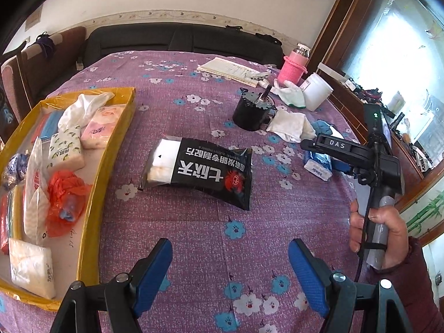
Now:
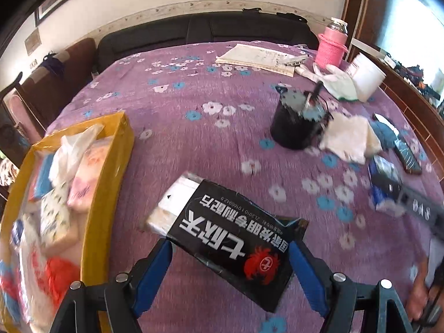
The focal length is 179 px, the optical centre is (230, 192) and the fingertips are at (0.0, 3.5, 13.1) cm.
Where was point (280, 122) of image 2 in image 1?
[240, 110]
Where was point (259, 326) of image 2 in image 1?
[224, 227]
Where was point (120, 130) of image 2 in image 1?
[131, 98]
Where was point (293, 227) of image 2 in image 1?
[244, 155]
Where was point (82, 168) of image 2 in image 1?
[96, 117]
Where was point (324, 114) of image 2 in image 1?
[270, 106]
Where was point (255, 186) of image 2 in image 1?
[220, 143]
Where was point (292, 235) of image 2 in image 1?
[245, 160]
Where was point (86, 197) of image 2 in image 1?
[101, 134]
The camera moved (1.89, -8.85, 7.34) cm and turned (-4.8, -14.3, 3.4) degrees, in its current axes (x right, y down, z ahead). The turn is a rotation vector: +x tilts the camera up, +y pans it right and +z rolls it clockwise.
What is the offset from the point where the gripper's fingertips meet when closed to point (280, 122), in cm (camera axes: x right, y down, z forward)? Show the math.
In image 1: (240, 110)
Lens distortion: too large to triangulate
Depth by eye ≈ 19.1 cm
Right of the camera ≈ 5.8 cm
Down from the camera ≈ -8.1 cm
From the fingertips = (right, down, depth) - fingertips = (5.8, -8.1, 19.1) - (0.0, 3.5, 13.1) = (5.8, -11.6, 6.0) cm
If I closed now, would that point be between the fingertips? no
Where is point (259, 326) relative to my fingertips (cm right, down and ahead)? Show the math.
In image 1: (224, 227)
Lens distortion: too large to triangulate
Depth by eye ≈ 11.3 cm
Right of the camera ≈ 2.3 cm
Down from the camera ≈ 10.9 cm
From the fingertips = (right, down, depth) - fingertips = (2.3, 10.9, 11.3) - (0.0, 3.5, 13.1) = (2.3, 7.4, -1.8) cm
If I closed now, would that point be between the fingertips? no
